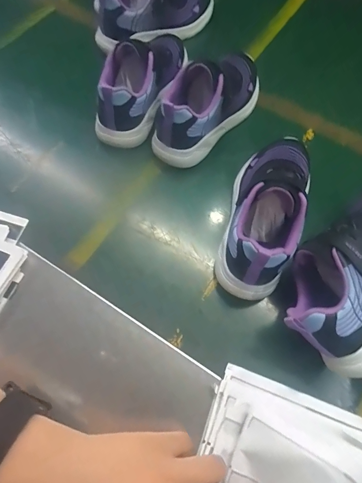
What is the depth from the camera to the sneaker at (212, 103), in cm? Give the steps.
Opposite edges: (153, 153), (252, 59)
Physical size parallel to the image plane: about 18.4 cm
Size in the image = sqrt((252 - 153)^2 + (153 - 59)^2) = 137 px
Focal length: about 330 px
Depth = focal length * physical size / size in the image = 330 * 18.4 / 137 = 44.3 cm
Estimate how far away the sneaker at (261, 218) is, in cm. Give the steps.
Opposite edges: (285, 137), (246, 300)
Physical size parallel to the image plane: about 19.0 cm
Size in the image = sqrt((285 - 246)^2 + (300 - 137)^2) = 168 px
Depth = focal length * physical size / size in the image = 330 * 19.0 / 168 = 37.3 cm
